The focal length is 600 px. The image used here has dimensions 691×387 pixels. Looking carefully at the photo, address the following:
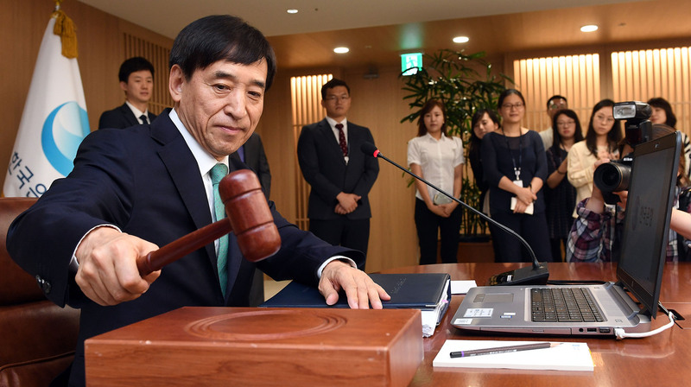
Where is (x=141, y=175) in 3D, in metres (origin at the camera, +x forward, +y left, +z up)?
(1.18, 0.40, 0.03)

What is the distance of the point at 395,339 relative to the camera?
62cm

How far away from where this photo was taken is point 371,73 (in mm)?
7582

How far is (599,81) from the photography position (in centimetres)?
690

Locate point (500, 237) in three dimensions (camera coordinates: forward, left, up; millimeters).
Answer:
(3875, -1001, -282)

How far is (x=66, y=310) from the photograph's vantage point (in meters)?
1.40

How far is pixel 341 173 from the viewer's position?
179 inches

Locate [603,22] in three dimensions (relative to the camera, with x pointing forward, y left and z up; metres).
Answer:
(5.91, -2.54, 1.69)

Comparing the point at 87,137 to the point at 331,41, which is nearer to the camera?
the point at 87,137

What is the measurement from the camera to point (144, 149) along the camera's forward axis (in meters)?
1.22

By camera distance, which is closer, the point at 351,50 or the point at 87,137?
the point at 87,137

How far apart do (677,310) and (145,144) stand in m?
1.17

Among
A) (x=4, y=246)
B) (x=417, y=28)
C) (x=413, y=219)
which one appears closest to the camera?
(x=4, y=246)

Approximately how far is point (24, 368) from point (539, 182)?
11.4ft

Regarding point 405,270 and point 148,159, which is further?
point 405,270

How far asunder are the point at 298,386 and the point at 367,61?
23.0ft

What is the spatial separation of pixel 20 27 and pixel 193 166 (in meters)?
3.79

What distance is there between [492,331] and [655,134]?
5.06 feet

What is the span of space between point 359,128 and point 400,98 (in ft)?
10.0

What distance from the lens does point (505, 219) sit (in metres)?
3.96

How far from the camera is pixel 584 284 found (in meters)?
1.60

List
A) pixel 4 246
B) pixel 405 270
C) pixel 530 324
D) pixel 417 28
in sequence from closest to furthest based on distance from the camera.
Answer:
pixel 530 324 < pixel 4 246 < pixel 405 270 < pixel 417 28

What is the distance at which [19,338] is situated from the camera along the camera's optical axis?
1.31 metres
